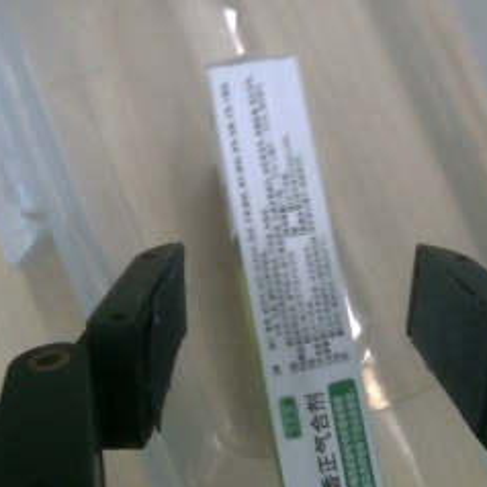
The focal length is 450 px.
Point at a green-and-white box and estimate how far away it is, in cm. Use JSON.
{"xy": [271, 179], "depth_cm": 12.6}
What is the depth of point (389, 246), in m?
0.227
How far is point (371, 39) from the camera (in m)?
0.237
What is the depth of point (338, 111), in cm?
23.2
